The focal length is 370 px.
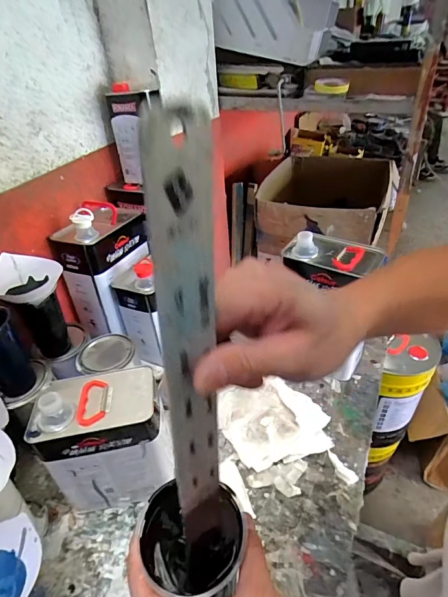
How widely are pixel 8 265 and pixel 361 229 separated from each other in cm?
87.5

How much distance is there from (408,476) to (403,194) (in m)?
1.049

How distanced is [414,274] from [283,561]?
43.5cm

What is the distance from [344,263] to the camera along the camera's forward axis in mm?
644

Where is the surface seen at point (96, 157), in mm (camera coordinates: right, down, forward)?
(-264, -291, 770)

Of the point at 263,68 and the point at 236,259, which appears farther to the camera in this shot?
the point at 236,259

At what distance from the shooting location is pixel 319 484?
0.598 meters

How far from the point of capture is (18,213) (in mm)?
652

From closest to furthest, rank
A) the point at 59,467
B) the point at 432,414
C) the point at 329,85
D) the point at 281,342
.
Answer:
the point at 281,342 < the point at 59,467 < the point at 329,85 < the point at 432,414

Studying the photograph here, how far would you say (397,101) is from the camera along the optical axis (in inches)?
34.91

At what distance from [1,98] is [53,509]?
649 millimetres

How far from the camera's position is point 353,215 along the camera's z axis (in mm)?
1036

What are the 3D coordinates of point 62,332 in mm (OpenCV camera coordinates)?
(-305, 64, 705)

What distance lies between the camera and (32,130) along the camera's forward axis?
2.085 feet

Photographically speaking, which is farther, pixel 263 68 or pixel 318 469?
pixel 263 68

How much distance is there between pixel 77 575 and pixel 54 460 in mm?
170

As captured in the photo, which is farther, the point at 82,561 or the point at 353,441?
the point at 353,441

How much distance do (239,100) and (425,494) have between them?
143.4 cm

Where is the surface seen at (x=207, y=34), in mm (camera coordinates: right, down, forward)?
(-36, -577, 815)

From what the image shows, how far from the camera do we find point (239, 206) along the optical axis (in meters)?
1.165

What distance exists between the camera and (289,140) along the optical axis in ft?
6.695

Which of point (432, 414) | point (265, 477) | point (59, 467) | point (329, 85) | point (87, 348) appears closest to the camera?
point (59, 467)

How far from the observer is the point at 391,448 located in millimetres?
1161
